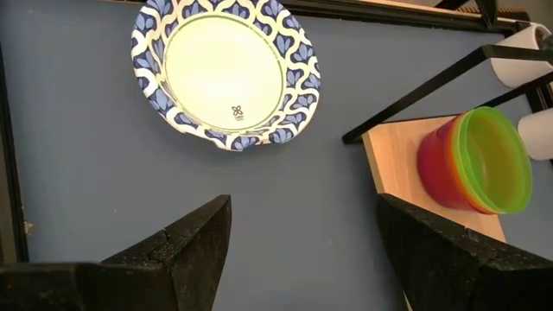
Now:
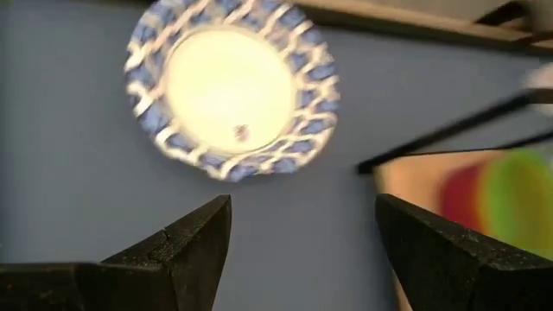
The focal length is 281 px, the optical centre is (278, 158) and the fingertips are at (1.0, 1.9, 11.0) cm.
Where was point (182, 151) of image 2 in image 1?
[190, 127]
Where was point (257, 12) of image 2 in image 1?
[243, 1]
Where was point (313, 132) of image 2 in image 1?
[302, 106]
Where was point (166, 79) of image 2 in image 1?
[166, 66]
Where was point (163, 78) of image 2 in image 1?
[165, 64]
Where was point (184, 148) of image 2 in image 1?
[191, 124]
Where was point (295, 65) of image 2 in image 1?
[281, 47]
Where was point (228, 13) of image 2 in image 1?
[217, 3]
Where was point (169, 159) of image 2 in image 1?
[180, 133]
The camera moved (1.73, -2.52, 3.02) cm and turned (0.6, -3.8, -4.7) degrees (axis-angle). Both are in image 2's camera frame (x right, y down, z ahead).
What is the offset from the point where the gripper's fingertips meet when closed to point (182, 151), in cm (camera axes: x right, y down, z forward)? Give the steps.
In image 1: (190, 127)
Lens distortion: small
With the camera's turn undone = (190, 127) rotated by (-0.6, 3.8, 4.7) degrees = (213, 124)
Shift in x = 213 − 182 = 31 px
Pixels from centre = 213 − 278 = -65 px
Depth = (focal length × move right − pixels from centre × move ahead) ÷ shift = (281 × 1.73 − (-65) × 3.02) ÷ 31 = (486.13 − (-196.3)) ÷ 31 = 682.43 ÷ 31 = 22.0 cm
Right of the camera = (x − centre x) × depth ÷ focal length = (182 − 278) × 22.0 ÷ 281 = -7.5 cm
Down from the camera = (y − centre y) × depth ÷ focal length = (151 − 158) × 22.0 ÷ 281 = -0.5 cm
From the fingertips = (right, down, depth) − fingertips = (-7.5, -0.5, 22.0) − (1.0, 1.9, 11.0) = (-8.5, -2.4, 11.0) cm
Between the fingers? no
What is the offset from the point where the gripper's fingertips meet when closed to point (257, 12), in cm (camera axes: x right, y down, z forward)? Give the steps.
In image 1: (243, 1)
Lens distortion: small
With the camera's turn undone = (243, 1) rotated by (-0.6, 3.8, 4.7) degrees = (275, 4)
Shift in x = 275 − 257 = 18 px
Pixels from centre = 275 − 278 = -3 px
Depth = (focal length × move right − pixels from centre × move ahead) ÷ shift = (281 × 1.73 − (-3) × 3.02) ÷ 18 = (486.13 − (-9.06)) ÷ 18 = 495.19 ÷ 18 = 27.5 cm
Right of the camera = (x − centre x) × depth ÷ focal length = (257 − 278) × 27.5 ÷ 281 = -2.1 cm
Down from the camera = (y − centre y) × depth ÷ focal length = (12 − 158) × 27.5 ÷ 281 = -14.3 cm
From the fingertips = (right, down, depth) − fingertips = (-2.1, -14.3, 27.5) − (1.0, 1.9, 11.0) = (-3.1, -16.2, 16.5) cm
Between the fingers? no
